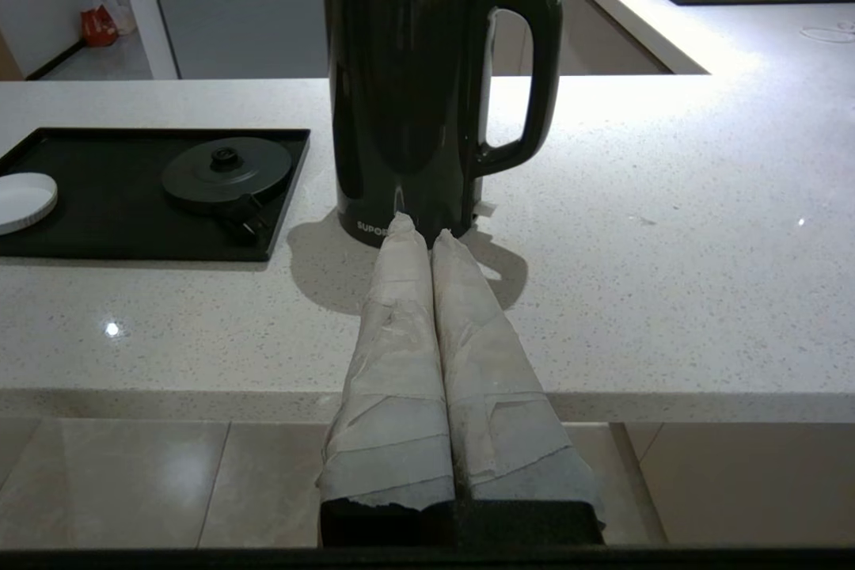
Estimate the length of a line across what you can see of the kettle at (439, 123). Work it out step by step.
Real size ≈ 17.5 cm
Endpoints: (332, 123), (551, 123)
Apparent size = 551 - 332 = 219 px
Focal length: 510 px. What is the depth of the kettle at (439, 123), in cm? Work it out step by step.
Distance = focal length × real size / apparent size = 510 × 17.5 / 219 = 40.8 cm
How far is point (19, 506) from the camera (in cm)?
115.0
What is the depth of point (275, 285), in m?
0.437
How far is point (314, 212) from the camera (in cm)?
51.7
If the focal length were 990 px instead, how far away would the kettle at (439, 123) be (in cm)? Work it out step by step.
Distance = focal length × real size / apparent size = 990 × 17.5 / 219 = 79.1 cm
